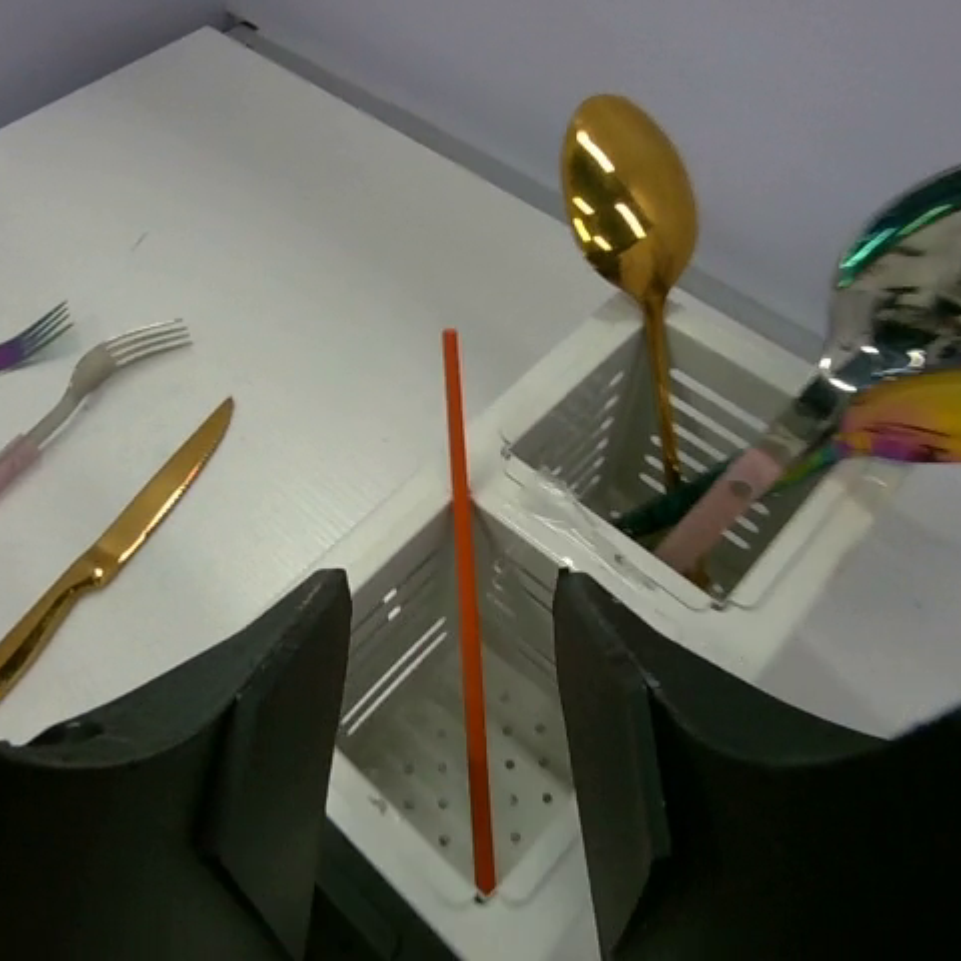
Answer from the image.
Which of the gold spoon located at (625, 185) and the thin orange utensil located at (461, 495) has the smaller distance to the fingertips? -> thin orange utensil
